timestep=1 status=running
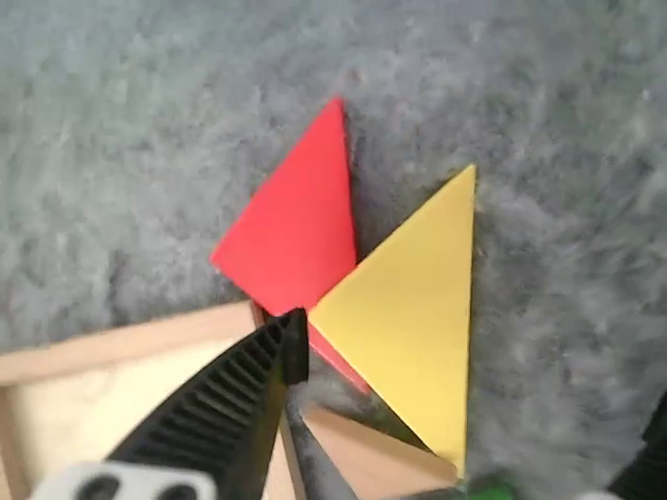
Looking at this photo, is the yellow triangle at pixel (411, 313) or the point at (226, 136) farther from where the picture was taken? The point at (226, 136)
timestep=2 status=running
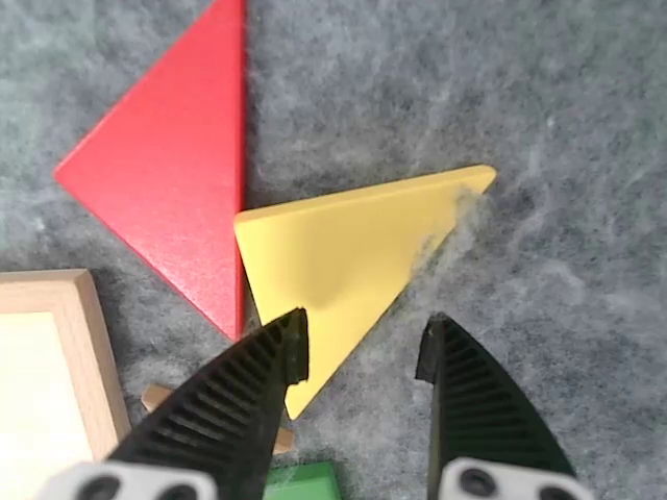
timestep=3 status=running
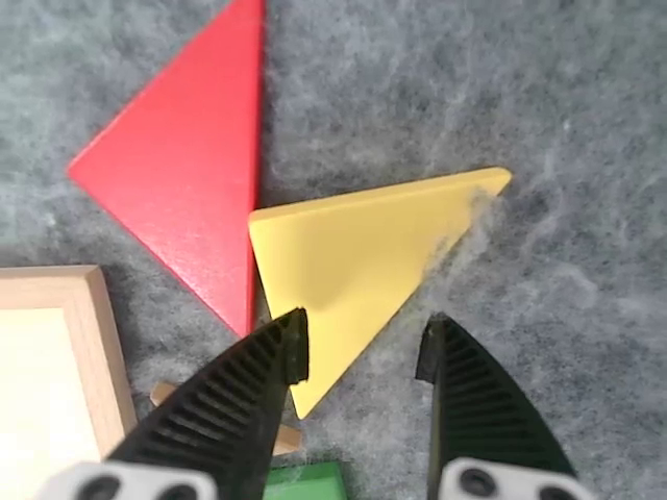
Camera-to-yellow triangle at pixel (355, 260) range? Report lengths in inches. 5.2 inches
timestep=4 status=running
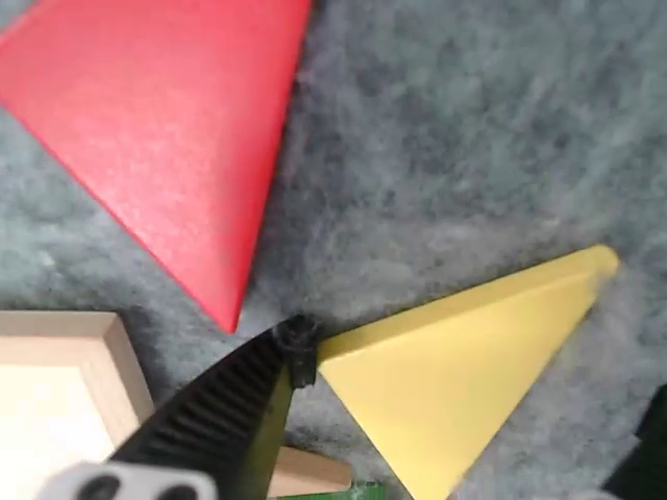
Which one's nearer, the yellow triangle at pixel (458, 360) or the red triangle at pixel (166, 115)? The red triangle
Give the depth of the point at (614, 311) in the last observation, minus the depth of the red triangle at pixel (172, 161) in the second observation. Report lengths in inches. -0.8 inches
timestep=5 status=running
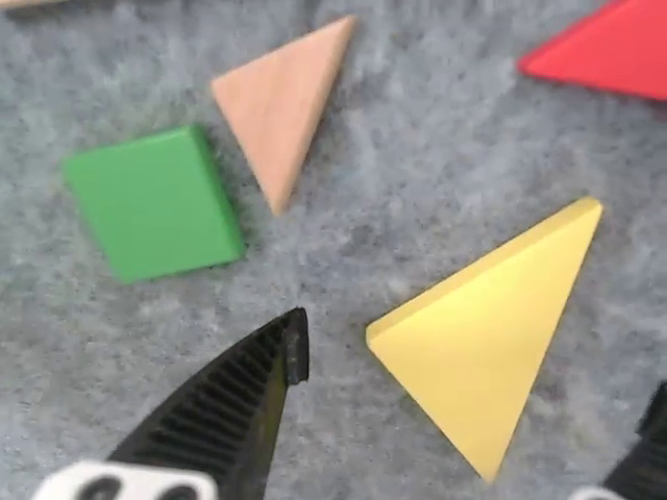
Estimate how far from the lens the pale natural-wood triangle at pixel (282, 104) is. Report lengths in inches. 4.1 inches
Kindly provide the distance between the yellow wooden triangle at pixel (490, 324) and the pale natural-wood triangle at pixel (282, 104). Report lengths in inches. 3.1 inches
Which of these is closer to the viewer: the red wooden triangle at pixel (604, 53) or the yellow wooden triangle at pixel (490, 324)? The red wooden triangle
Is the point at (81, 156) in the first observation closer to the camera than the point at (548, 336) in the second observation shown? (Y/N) N
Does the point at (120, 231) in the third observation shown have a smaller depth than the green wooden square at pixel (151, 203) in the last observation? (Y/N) N
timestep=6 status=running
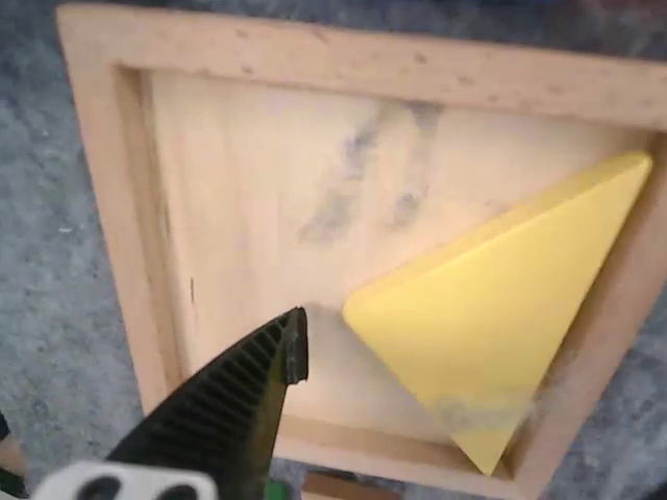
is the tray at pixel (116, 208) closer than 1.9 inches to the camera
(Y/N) N
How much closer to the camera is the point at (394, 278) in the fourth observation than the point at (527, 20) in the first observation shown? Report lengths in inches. 1.6 inches
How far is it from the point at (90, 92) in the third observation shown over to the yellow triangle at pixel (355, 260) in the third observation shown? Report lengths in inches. 3.4 inches
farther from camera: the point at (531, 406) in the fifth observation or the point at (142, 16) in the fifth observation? The point at (531, 406) in the fifth observation
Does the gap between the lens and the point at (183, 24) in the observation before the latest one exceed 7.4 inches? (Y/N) N
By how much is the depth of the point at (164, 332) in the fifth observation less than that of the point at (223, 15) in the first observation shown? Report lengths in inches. 0.9 inches
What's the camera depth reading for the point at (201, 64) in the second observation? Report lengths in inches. 4.8 inches
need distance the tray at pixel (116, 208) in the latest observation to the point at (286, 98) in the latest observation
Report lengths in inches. 2.0 inches
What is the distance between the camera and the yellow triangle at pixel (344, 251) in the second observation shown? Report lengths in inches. 5.2 inches
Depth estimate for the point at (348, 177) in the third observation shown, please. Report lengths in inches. 5.2 inches
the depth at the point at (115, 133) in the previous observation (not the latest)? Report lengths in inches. 4.8 inches
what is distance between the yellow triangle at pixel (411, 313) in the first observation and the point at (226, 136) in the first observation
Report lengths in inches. 3.6 inches
